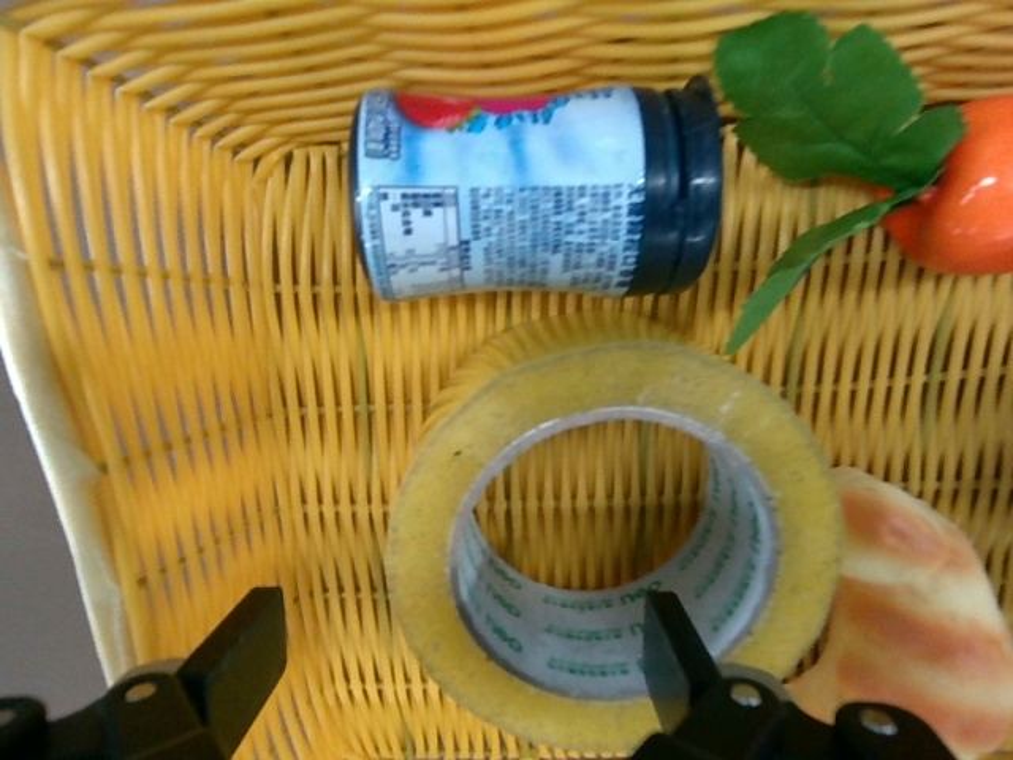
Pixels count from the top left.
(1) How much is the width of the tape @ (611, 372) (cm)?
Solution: 11.2 cm
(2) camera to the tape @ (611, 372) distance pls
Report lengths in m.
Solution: 0.136 m
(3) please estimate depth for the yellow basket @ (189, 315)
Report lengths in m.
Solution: 0.163 m
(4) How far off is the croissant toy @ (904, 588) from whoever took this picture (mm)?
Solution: 172 mm
